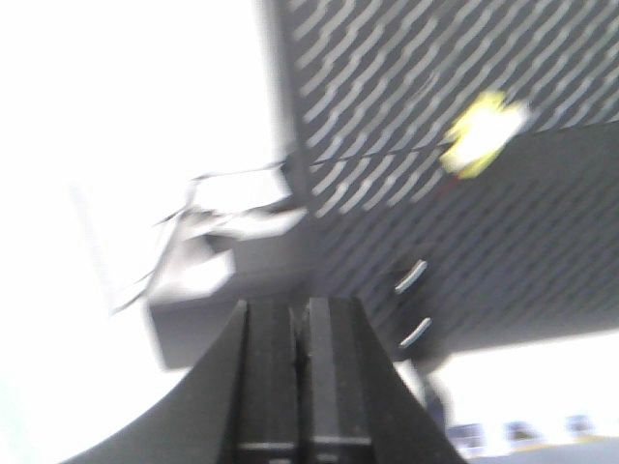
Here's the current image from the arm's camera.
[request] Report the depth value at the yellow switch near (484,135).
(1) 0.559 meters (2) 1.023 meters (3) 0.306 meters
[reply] 3
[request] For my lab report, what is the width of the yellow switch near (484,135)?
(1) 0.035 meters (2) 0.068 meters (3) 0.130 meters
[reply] 1
